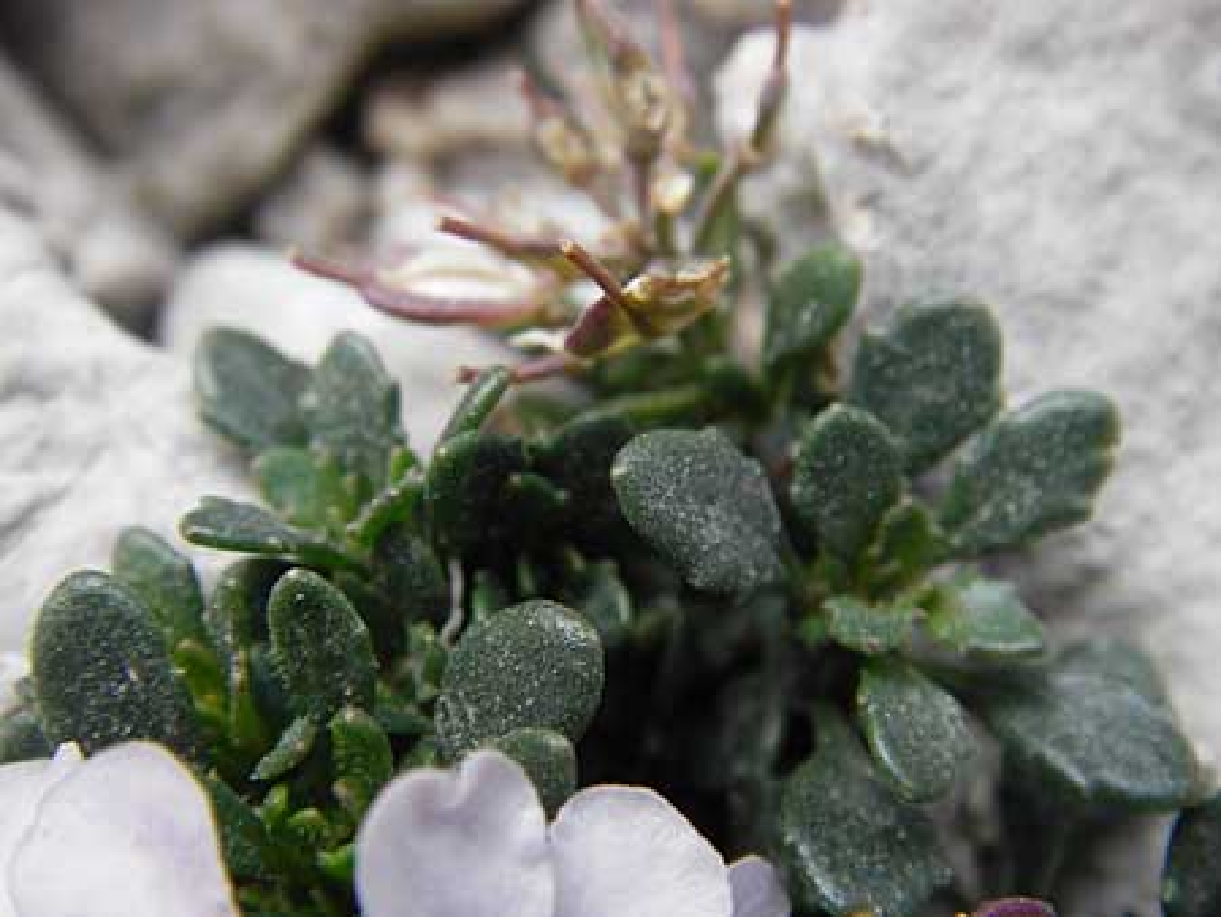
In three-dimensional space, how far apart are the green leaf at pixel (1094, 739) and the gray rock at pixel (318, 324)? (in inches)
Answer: Around 2.5in, point to point.
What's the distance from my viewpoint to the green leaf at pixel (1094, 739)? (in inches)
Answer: About 5.3in from the camera.
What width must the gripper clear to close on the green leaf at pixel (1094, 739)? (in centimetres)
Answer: 0.8cm
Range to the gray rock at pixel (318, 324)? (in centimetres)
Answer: The camera is 16.3cm from the gray rock at pixel (318, 324).
